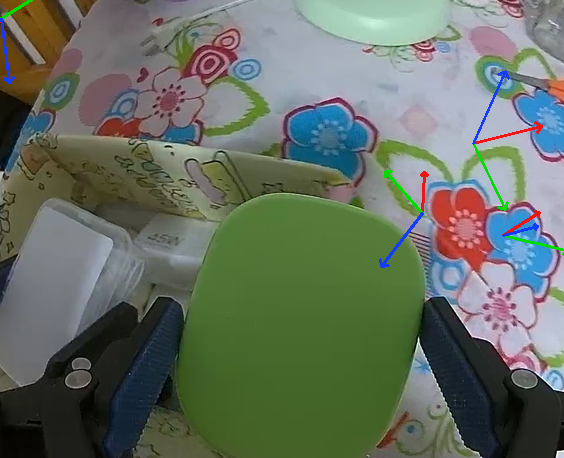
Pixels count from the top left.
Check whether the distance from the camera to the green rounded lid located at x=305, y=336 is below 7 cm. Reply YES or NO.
NO
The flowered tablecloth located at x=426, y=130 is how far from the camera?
28.2 cm
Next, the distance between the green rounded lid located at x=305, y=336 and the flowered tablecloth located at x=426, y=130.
23.3 cm
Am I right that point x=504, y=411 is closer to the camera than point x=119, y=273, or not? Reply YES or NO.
YES
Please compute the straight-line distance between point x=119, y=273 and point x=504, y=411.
14.3 cm
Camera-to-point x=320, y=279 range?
11.5 cm
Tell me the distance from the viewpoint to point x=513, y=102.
28.7 cm
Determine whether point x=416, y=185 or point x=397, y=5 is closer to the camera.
point x=416, y=185
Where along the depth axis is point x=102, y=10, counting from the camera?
37.5 cm
